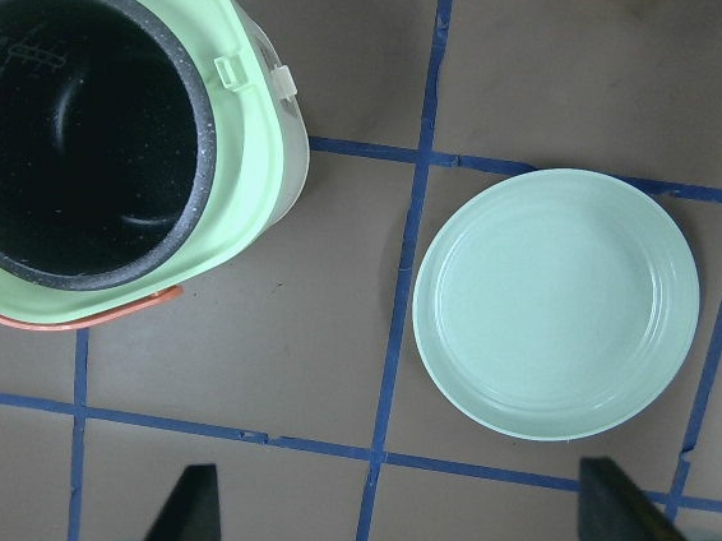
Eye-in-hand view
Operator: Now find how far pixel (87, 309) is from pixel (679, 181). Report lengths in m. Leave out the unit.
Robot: 0.398
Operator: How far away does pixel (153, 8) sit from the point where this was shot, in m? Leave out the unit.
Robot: 0.269
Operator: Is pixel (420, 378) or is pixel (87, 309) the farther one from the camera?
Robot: pixel (420, 378)
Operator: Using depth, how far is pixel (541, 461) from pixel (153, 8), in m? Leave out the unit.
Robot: 0.420
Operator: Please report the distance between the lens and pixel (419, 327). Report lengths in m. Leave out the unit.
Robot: 0.441
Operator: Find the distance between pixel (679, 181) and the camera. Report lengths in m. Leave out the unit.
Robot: 0.424
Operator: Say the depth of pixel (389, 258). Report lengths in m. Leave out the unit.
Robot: 0.448
